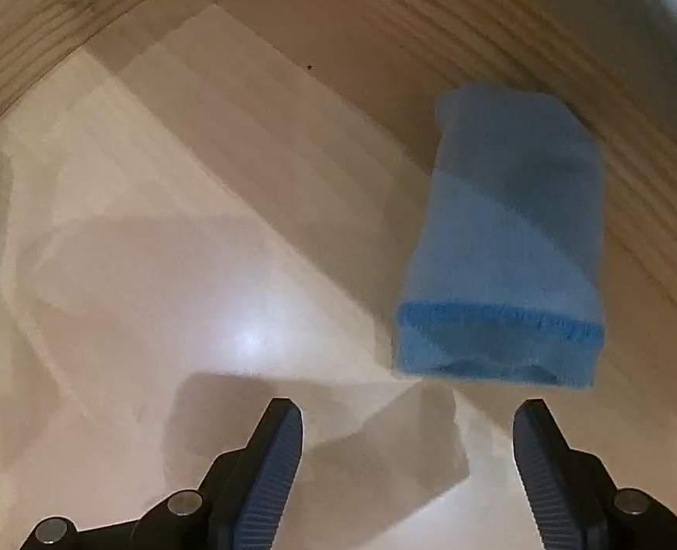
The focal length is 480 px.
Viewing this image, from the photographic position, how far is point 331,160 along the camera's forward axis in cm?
16.7

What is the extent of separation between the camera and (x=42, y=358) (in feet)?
0.45

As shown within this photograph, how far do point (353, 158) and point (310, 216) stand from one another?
0.03m

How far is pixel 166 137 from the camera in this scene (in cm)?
16.2

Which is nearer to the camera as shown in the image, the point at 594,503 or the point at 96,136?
the point at 594,503

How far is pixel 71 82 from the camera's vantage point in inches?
6.42

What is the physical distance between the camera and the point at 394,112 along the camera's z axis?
17.4 centimetres

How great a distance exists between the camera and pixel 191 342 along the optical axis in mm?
147

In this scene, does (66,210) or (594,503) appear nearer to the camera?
(594,503)

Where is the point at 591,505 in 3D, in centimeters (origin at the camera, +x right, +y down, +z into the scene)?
(4.2, 4.0, 6.7)

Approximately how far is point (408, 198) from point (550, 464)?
107mm

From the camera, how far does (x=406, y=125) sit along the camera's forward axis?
173 millimetres

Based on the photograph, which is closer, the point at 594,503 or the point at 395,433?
the point at 594,503

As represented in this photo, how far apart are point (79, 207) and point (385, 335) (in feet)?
0.38

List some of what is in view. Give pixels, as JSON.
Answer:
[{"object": "folded blue garment", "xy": [507, 234]}]

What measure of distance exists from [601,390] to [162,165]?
0.588 ft

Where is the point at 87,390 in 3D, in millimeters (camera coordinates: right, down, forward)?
(-83, 36, 138)

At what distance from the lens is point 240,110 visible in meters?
0.17
